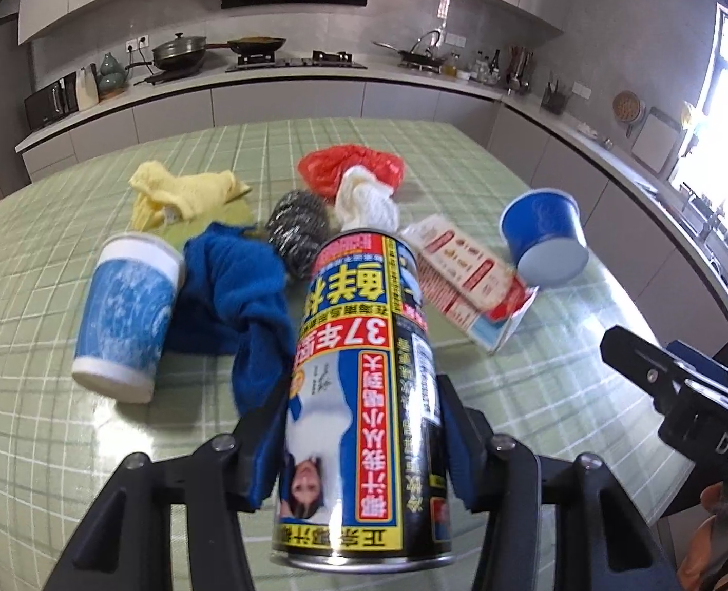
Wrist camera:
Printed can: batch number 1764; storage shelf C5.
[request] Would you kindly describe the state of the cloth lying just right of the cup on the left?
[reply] It is crumpled on the table.
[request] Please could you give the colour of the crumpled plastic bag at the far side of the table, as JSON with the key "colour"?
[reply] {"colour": "red"}
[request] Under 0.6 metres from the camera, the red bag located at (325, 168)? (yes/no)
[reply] yes
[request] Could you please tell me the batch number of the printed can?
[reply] Batch number 1764
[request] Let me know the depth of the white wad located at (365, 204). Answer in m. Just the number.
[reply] 0.210
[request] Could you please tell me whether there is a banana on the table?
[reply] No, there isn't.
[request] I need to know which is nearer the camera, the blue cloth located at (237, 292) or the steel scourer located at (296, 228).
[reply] blue cloth
